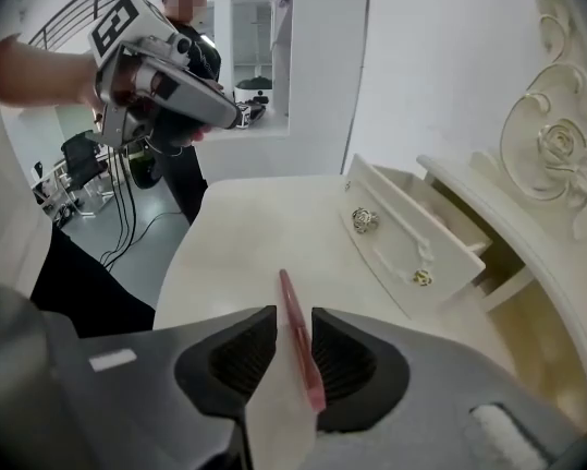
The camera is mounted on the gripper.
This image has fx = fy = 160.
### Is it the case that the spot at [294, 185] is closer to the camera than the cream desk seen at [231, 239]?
Nope.

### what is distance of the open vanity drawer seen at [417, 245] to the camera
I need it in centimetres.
10.5 cm.

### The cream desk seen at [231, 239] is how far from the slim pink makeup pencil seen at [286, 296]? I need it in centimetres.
9.2 cm.

